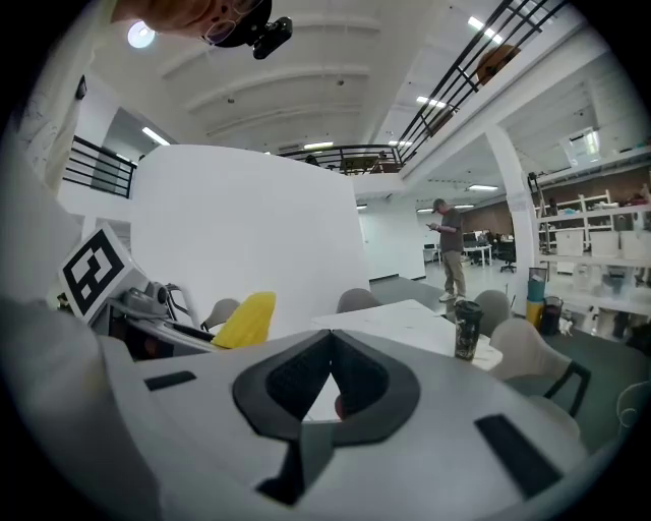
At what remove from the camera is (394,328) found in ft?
2.19

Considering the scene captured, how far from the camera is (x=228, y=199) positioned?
1711 mm

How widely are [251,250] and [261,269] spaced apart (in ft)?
0.84

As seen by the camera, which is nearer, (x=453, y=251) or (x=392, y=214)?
(x=453, y=251)

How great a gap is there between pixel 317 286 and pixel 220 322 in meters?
1.25

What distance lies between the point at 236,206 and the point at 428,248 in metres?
6.62

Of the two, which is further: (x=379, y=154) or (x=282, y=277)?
(x=379, y=154)

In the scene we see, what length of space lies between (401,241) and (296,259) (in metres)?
4.07

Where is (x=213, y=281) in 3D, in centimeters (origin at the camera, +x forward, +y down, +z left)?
(171.5, 31.8, 153.1)

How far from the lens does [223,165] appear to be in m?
1.69

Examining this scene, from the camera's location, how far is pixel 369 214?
4704 mm

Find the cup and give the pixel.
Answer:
(468, 328)

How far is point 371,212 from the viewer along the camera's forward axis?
15.444ft

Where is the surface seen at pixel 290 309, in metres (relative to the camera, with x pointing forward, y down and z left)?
(1.787, 0.645, 0.484)

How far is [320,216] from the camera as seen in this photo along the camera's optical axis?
179.0cm

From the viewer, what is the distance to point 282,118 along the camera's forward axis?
425.8cm

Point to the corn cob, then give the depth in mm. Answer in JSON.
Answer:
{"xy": [246, 317], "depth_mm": 132}

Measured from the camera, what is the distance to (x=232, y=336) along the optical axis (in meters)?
0.12

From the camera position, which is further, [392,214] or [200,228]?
[392,214]

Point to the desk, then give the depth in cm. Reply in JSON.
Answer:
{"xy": [407, 320], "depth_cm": 71.3}
